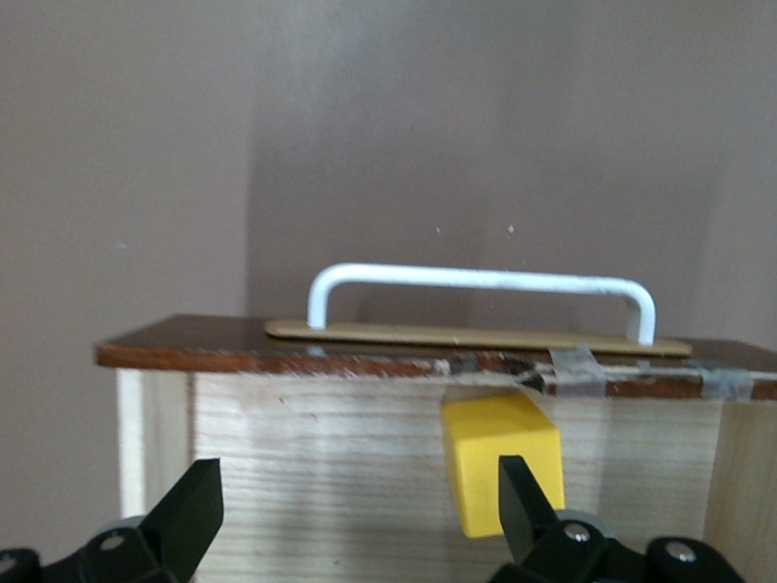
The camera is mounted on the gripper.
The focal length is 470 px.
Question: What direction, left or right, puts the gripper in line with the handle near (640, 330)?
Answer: For the handle near (640, 330), it's right.

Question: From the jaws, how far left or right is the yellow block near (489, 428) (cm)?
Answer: It comes to 5.7 centimetres right.

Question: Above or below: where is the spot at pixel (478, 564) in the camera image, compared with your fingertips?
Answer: The spot at pixel (478, 564) appears below the fingertips in the camera image.

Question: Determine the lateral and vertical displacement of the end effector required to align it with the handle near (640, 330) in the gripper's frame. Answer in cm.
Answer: You'd move 13.2 centimetres right and 3.4 centimetres up.

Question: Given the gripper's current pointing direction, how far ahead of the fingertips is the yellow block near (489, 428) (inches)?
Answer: Estimated 2.1 inches.

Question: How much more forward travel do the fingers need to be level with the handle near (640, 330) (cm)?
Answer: Roughly 6.6 centimetres ahead of the tips.

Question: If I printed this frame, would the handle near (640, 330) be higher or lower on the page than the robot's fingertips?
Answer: In the frame, the handle near (640, 330) appears higher than the robot's fingertips.

